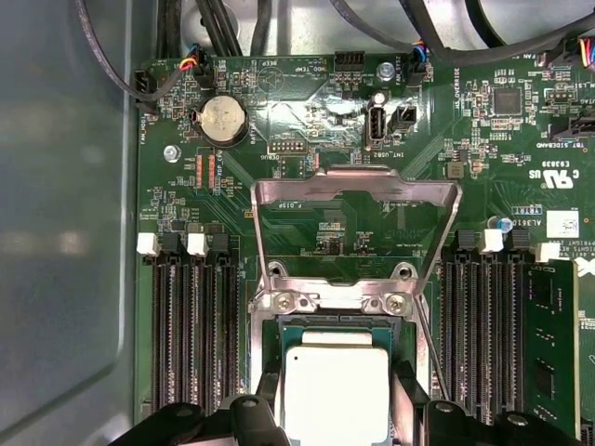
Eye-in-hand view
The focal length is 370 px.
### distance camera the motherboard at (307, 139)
About 161mm from the camera.

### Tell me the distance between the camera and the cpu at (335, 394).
148mm from the camera.

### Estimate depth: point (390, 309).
Its depth is about 151mm.

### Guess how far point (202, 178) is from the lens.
About 164mm.

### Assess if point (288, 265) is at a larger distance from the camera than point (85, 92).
yep

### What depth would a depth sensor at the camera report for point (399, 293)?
Approximately 150mm.

